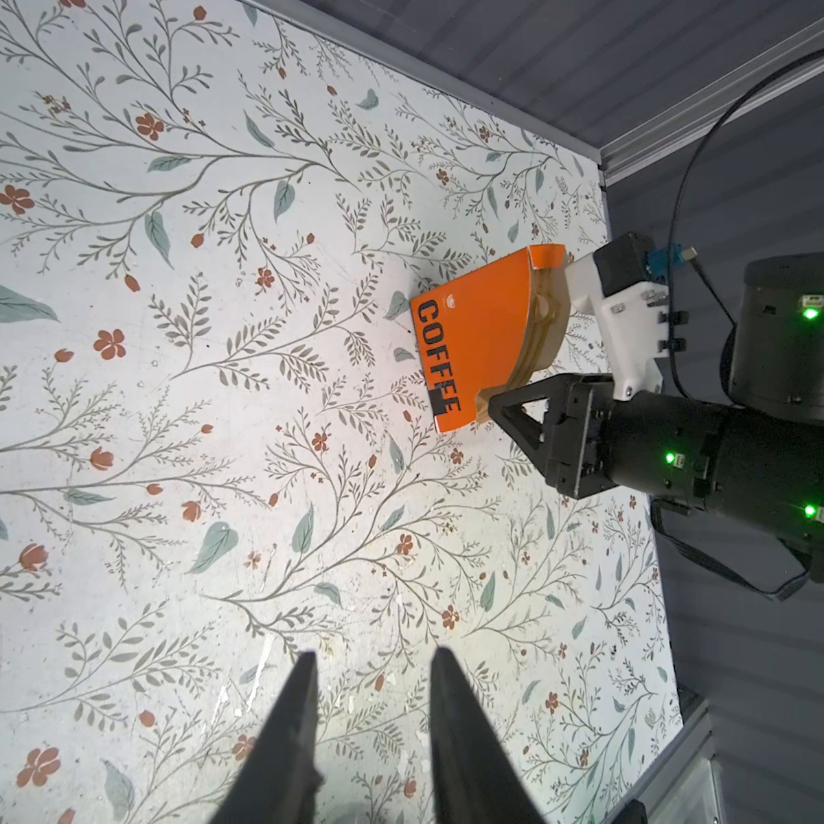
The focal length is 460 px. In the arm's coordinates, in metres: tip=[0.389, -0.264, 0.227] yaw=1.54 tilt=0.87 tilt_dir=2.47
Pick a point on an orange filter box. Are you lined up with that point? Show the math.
Orange filter box: pixel (489, 318)
Spot straight below the gripper: (152, 573)
Gap right in the image ≈ 0.203 m
Gap up in the image ≈ 0.162 m
Image right, in the arm's axes = (cos(yaw), sin(yaw)) = (cos(1.54), sin(1.54)) = (0.031, 1.000)
Image up, in the arm's axes = (-sin(yaw), cos(yaw)) = (-1.000, 0.031)
Move = gap right · image right + gap up · image up = 0.203 · (0.031, 1.000) + 0.162 · (-1.000, 0.031) = (-0.156, 0.208) m
Goal = tip + move = (0.389, -0.264) + (-0.156, 0.208) = (0.233, -0.056) m
Distance to move = √((-0.156)² + 0.208²) = 0.260 m
Lined up (within 0.02 m)? 0.260 ≥ 0.02, so no
